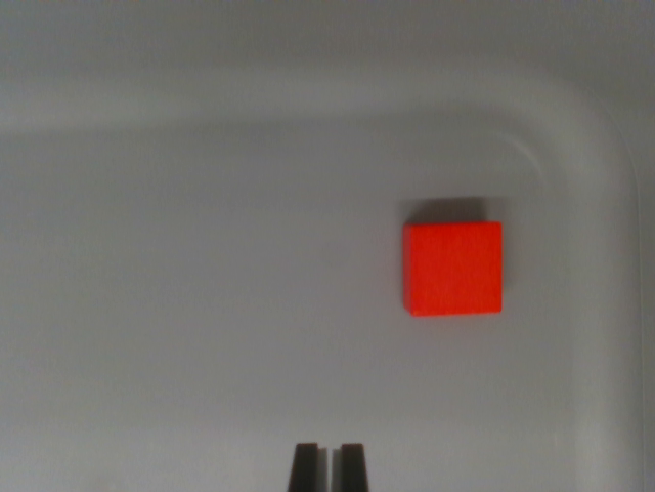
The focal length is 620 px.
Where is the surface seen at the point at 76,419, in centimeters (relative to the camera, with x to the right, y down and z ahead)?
(-12.5, 8.1, 30.8)

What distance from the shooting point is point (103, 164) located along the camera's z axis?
0.30 metres

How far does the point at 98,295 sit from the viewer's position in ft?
1.00

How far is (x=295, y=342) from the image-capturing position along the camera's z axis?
0.32 meters

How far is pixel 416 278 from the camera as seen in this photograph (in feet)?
0.98

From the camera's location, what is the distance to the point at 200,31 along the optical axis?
0.30 m

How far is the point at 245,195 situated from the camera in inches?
12.11

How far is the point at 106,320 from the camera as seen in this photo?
1.004 feet

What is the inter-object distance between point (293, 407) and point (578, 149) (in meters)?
0.19

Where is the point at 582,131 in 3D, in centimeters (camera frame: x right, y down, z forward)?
(12.5, -6.0, 31.3)

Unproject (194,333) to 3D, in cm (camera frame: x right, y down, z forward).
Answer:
(-6.8, 4.0, 31.0)

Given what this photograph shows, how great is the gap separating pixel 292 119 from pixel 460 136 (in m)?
0.08

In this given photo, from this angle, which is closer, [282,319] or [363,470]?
[363,470]

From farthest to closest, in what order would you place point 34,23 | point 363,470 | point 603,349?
1. point 603,349
2. point 34,23
3. point 363,470

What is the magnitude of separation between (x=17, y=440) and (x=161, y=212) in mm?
130

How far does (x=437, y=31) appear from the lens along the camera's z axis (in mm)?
305

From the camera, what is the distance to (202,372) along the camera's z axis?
0.31 metres

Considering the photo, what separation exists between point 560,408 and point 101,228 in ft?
0.81

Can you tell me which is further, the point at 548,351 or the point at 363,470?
the point at 548,351

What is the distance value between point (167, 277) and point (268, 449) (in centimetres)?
10.0

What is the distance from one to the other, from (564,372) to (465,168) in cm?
11.8

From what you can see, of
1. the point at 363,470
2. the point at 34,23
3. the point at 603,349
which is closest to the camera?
the point at 363,470

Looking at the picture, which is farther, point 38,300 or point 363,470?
point 38,300
